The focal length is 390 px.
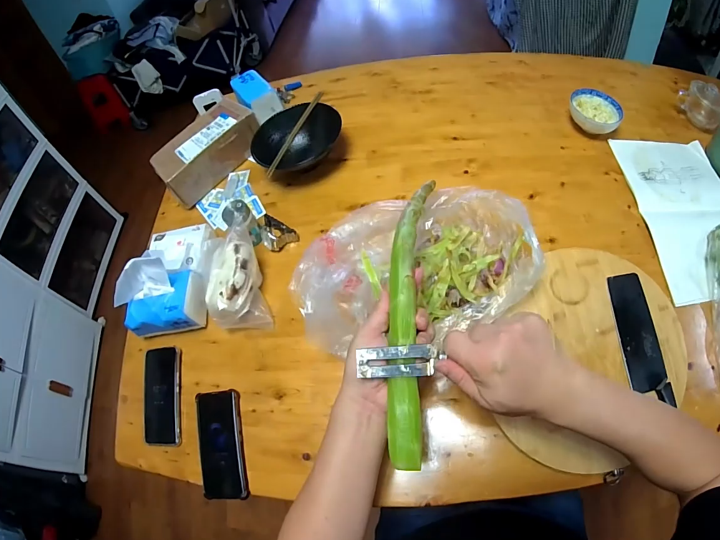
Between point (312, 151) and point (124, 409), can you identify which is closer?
point (124, 409)

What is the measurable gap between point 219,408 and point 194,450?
8.6cm

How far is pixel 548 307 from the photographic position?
0.490m

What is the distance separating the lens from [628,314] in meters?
0.446

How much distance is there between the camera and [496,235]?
531mm

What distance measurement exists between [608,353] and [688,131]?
643mm

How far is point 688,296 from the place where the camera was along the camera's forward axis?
17.88 inches

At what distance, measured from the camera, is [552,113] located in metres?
0.671

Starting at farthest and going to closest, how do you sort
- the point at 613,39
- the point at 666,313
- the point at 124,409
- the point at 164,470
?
the point at 613,39 > the point at 124,409 > the point at 164,470 > the point at 666,313

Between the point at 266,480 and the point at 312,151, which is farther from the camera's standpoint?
the point at 312,151

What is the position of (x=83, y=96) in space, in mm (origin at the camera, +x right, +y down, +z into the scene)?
(-1952, -1211, 1957)

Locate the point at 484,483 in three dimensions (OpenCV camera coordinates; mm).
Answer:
(151, 267, 408)

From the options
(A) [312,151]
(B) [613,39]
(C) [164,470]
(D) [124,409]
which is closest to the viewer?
(C) [164,470]

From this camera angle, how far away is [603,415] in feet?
0.953

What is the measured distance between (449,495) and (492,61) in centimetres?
90.1

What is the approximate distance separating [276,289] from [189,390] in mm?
220

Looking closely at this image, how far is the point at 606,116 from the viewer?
0.600 meters

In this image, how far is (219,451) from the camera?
493 millimetres

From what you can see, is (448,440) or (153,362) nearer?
(448,440)

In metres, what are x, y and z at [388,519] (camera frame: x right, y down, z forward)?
(0.042, 0.443, 0.578)

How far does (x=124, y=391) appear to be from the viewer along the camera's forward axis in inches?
22.54

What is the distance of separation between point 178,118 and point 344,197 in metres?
1.921

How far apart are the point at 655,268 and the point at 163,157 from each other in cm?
94.3
